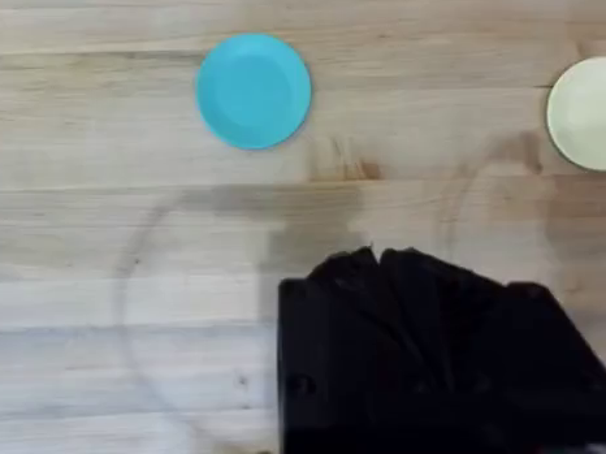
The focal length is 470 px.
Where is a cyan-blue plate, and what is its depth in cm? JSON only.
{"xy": [254, 77], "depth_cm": 47.6}
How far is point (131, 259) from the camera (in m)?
0.477
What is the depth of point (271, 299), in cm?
47.8
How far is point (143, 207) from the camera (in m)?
0.477
